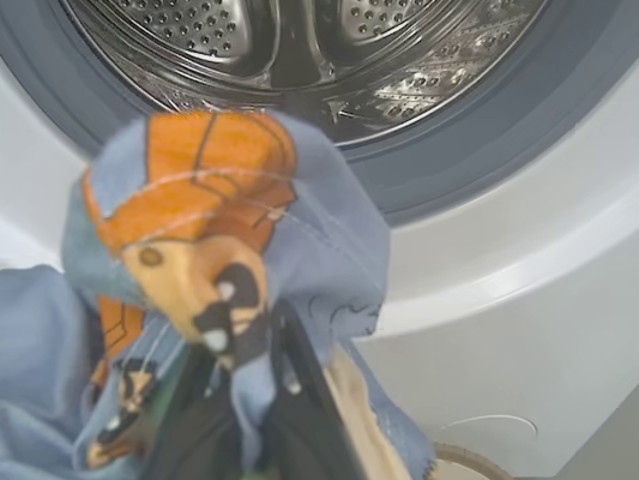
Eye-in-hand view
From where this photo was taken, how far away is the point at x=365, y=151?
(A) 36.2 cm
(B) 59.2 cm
A
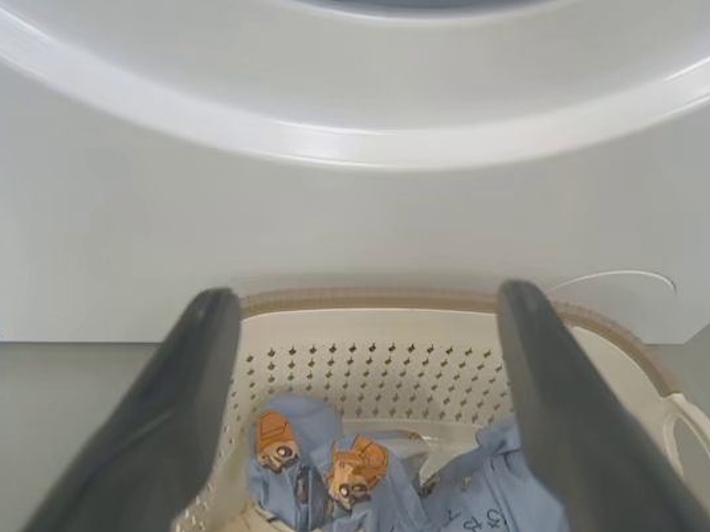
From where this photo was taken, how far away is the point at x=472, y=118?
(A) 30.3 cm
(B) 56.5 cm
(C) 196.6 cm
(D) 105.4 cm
A
